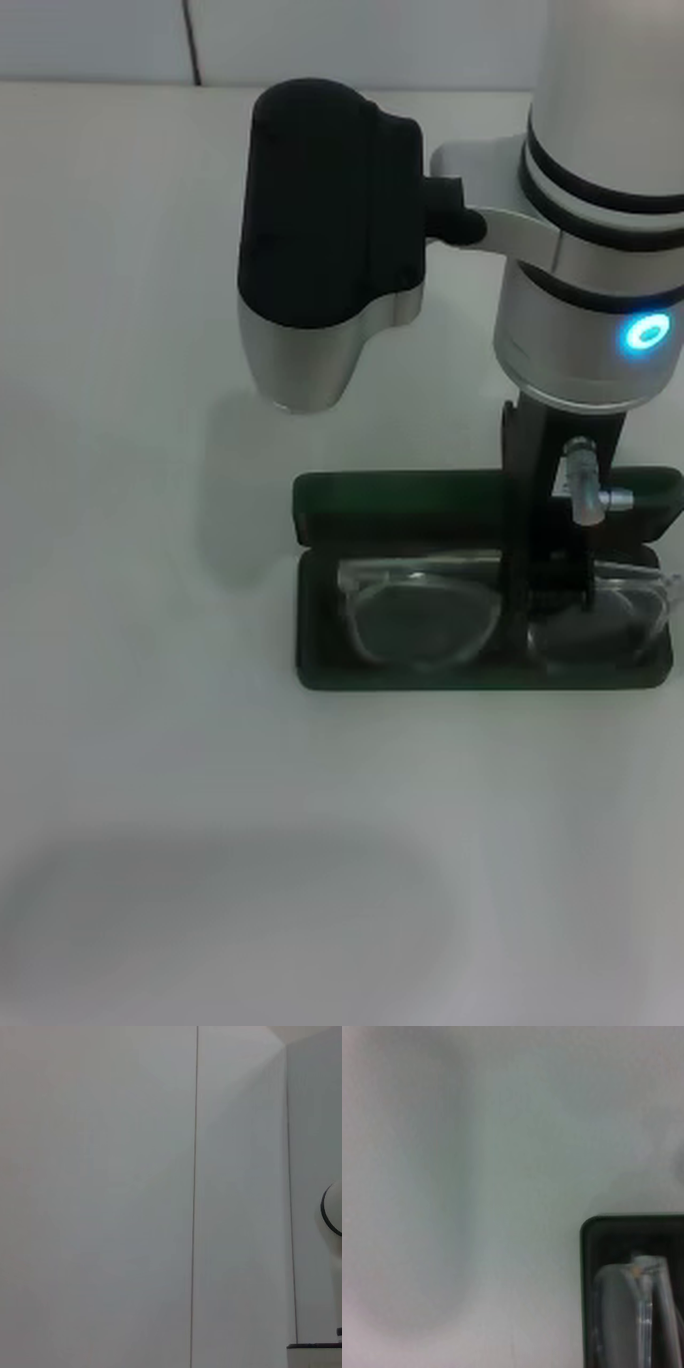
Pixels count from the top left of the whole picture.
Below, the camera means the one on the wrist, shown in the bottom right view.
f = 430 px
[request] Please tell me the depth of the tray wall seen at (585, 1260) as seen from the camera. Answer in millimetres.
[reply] 227 mm or so.
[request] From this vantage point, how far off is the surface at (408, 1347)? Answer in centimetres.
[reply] 24.2 cm from the camera.
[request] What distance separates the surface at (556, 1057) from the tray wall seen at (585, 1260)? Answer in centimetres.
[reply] About 11.7 cm, straight-line.
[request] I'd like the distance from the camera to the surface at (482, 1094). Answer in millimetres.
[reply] I'd estimate 251 mm.
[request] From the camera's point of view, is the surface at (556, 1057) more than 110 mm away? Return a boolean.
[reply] true
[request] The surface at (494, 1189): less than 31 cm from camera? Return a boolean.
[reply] true
